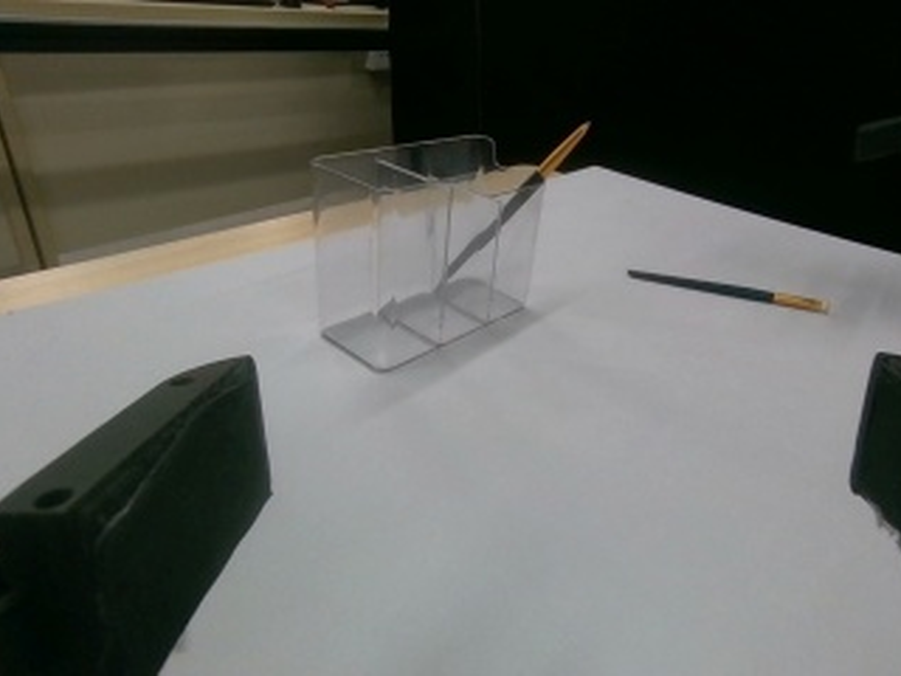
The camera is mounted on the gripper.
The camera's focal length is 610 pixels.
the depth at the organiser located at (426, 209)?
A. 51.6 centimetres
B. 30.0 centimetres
B. 30.0 centimetres
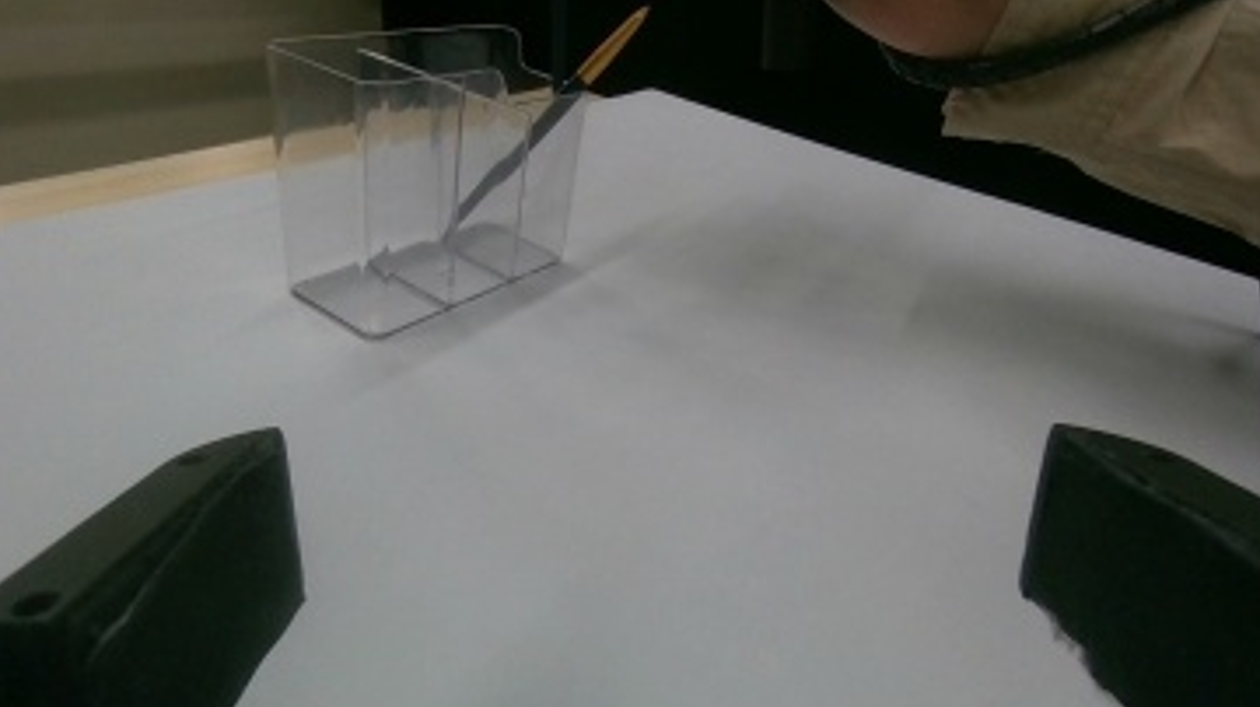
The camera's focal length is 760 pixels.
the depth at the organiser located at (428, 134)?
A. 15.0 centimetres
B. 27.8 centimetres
B. 27.8 centimetres
